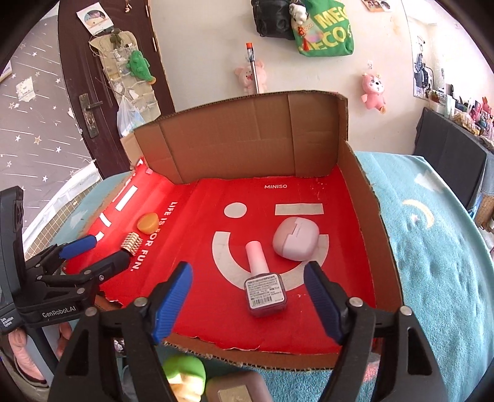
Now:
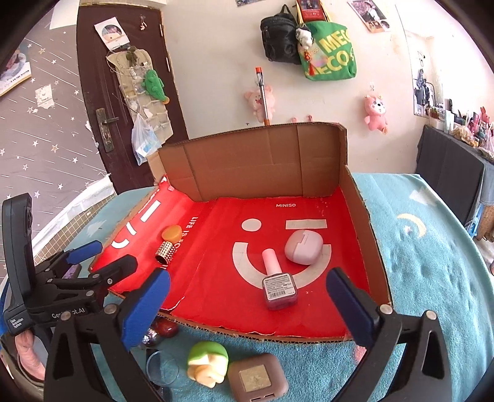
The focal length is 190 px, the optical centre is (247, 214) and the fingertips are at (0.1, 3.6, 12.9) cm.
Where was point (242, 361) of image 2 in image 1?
[222, 379]
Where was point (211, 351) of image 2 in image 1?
[184, 370]
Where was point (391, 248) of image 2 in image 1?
[397, 240]
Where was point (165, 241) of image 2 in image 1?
[136, 231]
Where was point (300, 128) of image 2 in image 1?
[292, 97]
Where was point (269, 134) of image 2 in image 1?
[255, 104]
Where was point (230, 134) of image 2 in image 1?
[210, 107]
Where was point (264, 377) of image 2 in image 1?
[246, 399]
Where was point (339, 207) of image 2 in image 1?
[338, 190]
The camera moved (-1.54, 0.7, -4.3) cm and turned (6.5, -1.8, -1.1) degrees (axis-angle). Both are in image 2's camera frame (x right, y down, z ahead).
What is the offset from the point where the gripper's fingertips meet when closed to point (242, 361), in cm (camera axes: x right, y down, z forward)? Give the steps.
Same point in image 1: (222, 379)
Lens distortion: too large to triangulate
Estimated depth ~ 13.2 cm
Right of the camera ~ -0.4 cm
Down from the camera ~ 13.1 cm
Offset = (right, down, depth) - fingertips = (-0.4, 13.1, 13.2) - (0.1, 3.6, 12.9) = (-0.5, 9.5, 0.3) cm
Would closing now pinch that exact spot? no
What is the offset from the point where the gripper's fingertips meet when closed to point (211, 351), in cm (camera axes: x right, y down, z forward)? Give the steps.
Same point in image 1: (184, 370)
Lens distortion: too large to triangulate
Estimated depth ~ 13.0 cm
Right of the camera ~ -3.1 cm
Down from the camera ~ 11.8 cm
Offset = (right, down, depth) - fingertips = (-3.1, 11.8, 13.0) - (0.1, 3.6, 12.9) = (-3.2, 8.2, 0.1) cm
Would closing now pinch that exact spot? no
